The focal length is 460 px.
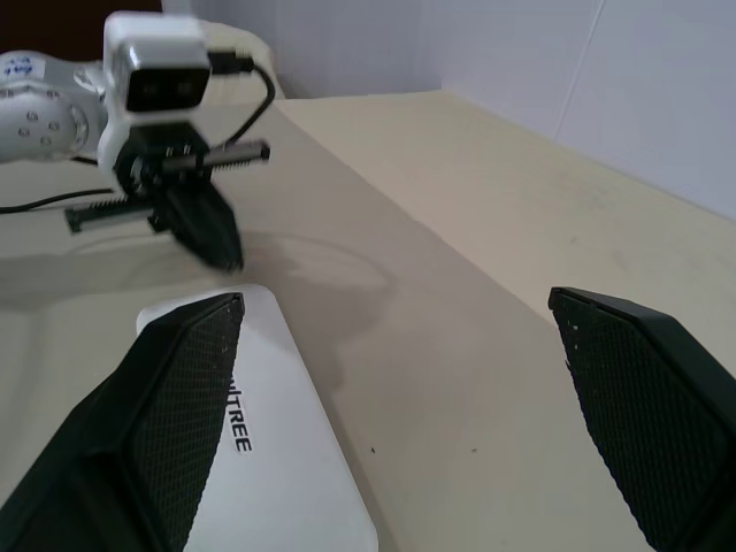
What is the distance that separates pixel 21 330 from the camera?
30.6cm

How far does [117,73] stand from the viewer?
241mm

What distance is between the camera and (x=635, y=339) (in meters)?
0.072

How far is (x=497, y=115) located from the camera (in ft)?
2.680

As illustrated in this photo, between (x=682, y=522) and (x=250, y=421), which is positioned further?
(x=250, y=421)

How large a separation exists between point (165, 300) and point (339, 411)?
155 mm

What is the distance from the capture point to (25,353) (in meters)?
0.291

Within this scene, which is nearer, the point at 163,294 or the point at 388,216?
the point at 163,294

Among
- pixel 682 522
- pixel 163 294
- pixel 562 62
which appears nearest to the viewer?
pixel 682 522

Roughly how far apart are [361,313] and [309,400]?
10.0cm

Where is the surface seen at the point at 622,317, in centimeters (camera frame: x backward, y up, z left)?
(-7.7, -0.7, -4.4)

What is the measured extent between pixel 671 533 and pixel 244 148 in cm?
27.9

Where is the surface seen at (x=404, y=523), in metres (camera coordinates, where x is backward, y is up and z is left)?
(-0.221, -0.122, -0.021)

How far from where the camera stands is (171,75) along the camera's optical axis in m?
0.240

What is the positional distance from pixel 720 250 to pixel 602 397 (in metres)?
0.550

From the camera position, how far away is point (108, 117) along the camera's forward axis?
0.935 ft

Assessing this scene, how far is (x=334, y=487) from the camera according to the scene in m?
0.226
